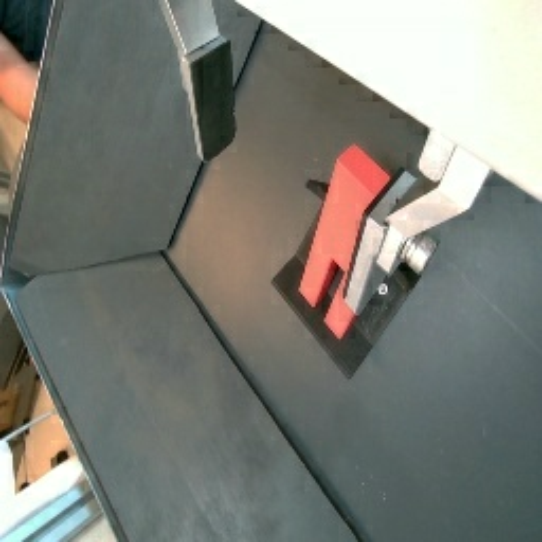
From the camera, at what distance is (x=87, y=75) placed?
408 millimetres

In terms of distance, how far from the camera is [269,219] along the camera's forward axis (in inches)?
16.72

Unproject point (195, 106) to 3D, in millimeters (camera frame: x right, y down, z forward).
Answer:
(-30, -54, 144)

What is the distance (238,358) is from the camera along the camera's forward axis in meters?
0.469

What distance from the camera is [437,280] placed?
1.092 feet

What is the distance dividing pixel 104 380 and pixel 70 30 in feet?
1.093

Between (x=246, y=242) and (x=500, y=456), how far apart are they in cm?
32.8

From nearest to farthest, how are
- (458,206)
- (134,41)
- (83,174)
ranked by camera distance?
(458,206) → (134,41) → (83,174)

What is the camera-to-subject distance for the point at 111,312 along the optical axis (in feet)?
1.605

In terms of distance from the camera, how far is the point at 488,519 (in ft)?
1.071

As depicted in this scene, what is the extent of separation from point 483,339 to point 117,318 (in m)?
0.461

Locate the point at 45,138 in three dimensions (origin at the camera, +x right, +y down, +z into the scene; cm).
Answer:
(-29.1, -13.2, 43.4)

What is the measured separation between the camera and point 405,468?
36.3cm

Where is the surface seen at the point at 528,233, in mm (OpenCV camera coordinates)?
(236, -25, 293)

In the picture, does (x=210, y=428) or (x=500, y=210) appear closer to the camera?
(x=500, y=210)

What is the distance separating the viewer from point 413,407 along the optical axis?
35.4cm

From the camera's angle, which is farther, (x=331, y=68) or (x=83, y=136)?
(x=83, y=136)

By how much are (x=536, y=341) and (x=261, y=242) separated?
29.6cm

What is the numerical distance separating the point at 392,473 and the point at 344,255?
0.209 m

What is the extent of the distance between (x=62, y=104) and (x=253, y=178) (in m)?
0.254

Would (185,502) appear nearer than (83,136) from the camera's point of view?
Yes

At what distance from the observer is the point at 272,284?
1.288 ft

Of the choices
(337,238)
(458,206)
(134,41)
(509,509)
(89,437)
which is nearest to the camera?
(458,206)
